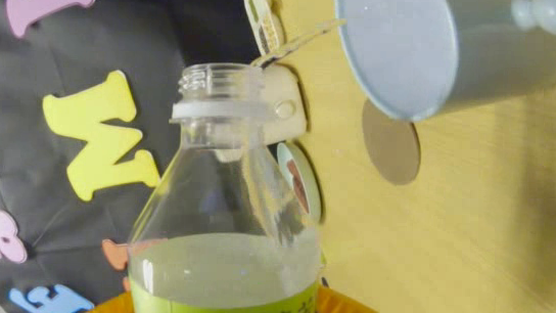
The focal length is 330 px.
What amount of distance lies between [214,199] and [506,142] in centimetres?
21.8

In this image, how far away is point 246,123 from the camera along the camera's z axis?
0.099 meters

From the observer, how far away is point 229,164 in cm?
9.6

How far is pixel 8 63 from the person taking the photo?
0.679 m

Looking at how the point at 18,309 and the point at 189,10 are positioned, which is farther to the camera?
the point at 18,309

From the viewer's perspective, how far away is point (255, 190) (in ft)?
0.315

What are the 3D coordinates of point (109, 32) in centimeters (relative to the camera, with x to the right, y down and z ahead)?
(-41.9, -36.8, 70.6)

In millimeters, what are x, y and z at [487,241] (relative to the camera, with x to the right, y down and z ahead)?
(187, 85, 236)

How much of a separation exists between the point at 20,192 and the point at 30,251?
0.282m

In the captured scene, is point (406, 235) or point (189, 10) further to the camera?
point (189, 10)

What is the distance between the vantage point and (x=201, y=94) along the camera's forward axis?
95mm

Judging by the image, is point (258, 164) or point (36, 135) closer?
point (258, 164)

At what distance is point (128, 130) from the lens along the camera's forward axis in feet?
2.670

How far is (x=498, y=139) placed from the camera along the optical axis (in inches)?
8.17

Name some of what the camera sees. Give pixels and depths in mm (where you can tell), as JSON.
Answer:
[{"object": "bottle", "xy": [225, 264], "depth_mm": 86}, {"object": "table", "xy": [534, 233]}, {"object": "coaster", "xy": [390, 143], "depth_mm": 368}, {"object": "cup", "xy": [442, 29]}]

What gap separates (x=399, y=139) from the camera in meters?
0.348

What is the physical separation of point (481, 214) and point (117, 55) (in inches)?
33.18
